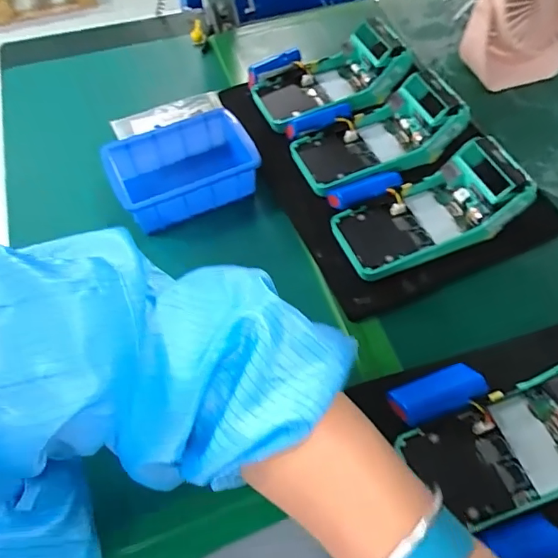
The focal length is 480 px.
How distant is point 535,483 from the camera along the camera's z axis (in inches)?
13.11

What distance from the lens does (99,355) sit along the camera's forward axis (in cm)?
21.2

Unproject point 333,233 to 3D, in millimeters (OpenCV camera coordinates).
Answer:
(52, -43, 453)

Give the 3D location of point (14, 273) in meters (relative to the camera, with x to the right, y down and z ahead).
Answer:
(-0.121, -0.003, 0.220)

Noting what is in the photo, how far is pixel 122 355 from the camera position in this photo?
0.219 metres

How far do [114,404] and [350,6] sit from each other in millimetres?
664

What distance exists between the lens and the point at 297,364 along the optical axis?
23.6 cm

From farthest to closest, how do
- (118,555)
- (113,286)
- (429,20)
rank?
(429,20)
(118,555)
(113,286)

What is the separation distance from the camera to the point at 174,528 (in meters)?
0.355

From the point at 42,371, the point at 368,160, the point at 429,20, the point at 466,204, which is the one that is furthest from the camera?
the point at 429,20

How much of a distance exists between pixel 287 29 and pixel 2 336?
56.0 cm

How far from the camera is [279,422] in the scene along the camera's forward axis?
0.726 ft

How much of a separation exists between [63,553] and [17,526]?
0.141 ft

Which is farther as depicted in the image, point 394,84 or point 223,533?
point 394,84

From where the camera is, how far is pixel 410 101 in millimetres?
495

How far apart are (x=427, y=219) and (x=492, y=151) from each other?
8.2cm

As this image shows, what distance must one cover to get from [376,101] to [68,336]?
1.468ft

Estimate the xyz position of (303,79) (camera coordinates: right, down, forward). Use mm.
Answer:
(28, -228, 546)

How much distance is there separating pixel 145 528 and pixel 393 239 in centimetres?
31.3

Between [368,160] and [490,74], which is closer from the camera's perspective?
[368,160]

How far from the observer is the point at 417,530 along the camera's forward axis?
21.7 cm

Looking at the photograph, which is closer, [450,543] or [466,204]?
[450,543]

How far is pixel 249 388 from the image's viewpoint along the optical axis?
0.737 ft
